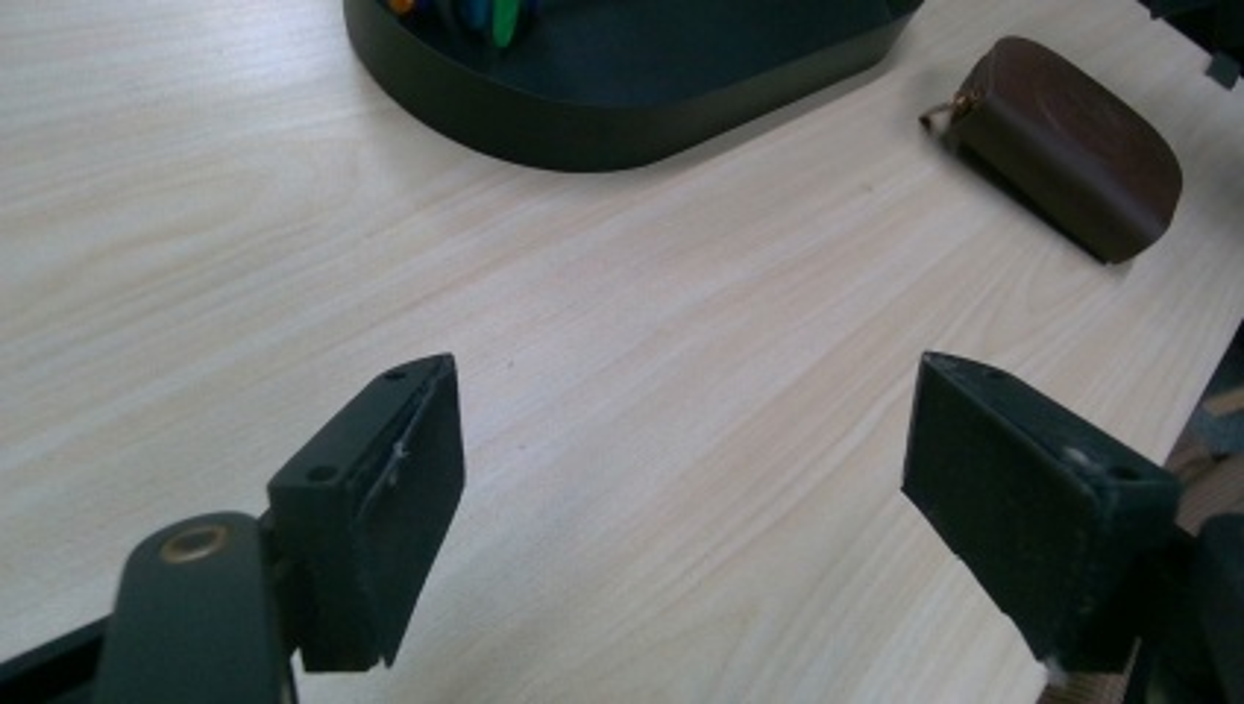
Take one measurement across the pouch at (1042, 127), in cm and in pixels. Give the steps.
Actual size ≈ 10.6 cm
Opposite edges: (971, 71), (1167, 225)
Size in pixels = sqrt((1167 - 971)^2 + (225 - 71)^2) = 249 px
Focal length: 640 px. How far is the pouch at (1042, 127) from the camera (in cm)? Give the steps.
Distance = focal length * actual size / size in pixels = 640 * 10.6 / 249 = 27.2 cm
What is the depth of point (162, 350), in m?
0.157
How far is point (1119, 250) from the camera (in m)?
0.274
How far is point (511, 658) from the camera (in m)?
0.146
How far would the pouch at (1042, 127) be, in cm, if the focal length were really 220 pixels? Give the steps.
Distance = focal length * actual size / size in pixels = 220 * 10.6 / 249 = 9.4 cm
